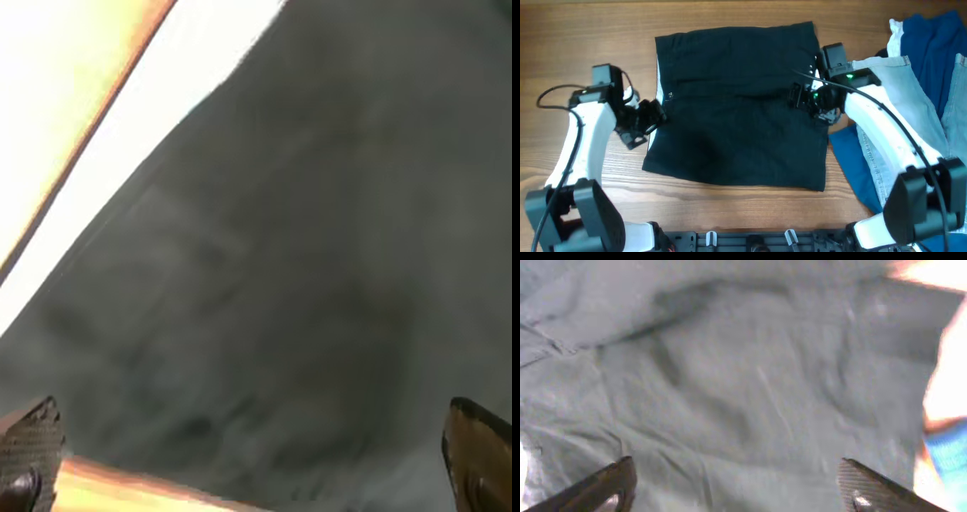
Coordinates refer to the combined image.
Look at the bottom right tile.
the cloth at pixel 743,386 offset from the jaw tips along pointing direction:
10 cm
